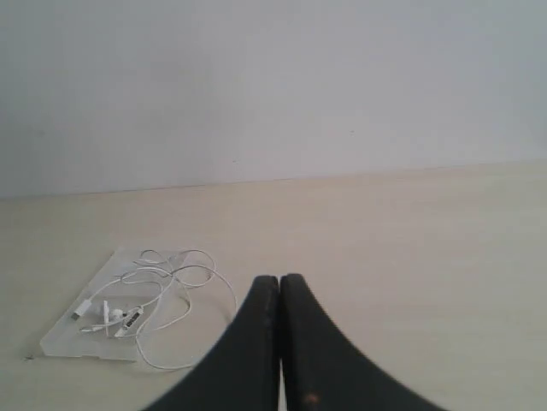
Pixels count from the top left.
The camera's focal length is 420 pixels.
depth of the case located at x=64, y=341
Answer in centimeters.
45.9 centimeters
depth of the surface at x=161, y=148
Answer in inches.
29.4 inches
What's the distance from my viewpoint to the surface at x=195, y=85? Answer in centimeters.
68.5 centimeters
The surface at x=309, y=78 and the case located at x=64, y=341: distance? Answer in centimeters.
48.7 centimeters
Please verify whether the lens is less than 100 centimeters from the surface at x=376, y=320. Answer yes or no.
yes
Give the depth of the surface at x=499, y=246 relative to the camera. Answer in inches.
20.6 inches
